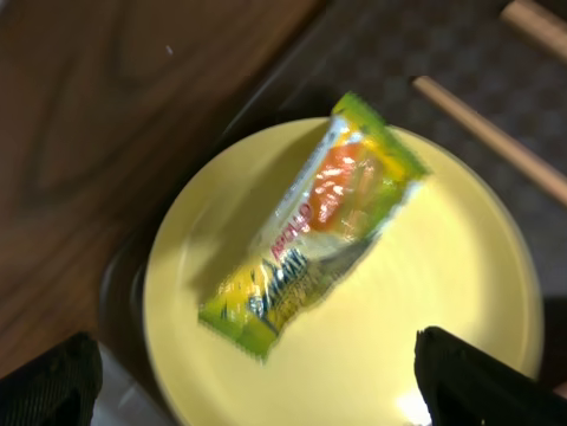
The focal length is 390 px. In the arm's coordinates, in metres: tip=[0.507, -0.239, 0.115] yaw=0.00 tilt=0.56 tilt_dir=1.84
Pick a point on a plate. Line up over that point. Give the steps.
Plate: at (445, 276)
Where the gripper would land: (283, 297)
Error right in the image ≈ 0.082 m
Error up in the image ≈ 0.012 m
Image right, in the arm's axes = (cos(yaw), sin(yaw)) = (cos(0.00), sin(0.00)) = (1.000, 0.000)
Image up, in the arm's axes = (-sin(yaw), cos(yaw)) = (0.000, 1.000)
Move = error right · image right + error up · image up = 0.082 · (1.000, 0.000) + 0.012 · (0.000, 1.000) = (0.082, 0.012) m
Target = tip + move = (0.507, -0.239) + (0.082, 0.012) = (0.589, -0.227) m
Length of the move = √(0.082² + 0.012²) = 0.083 m
Lined up already (within 0.02 m)? 0.083 ≥ 0.02, so no
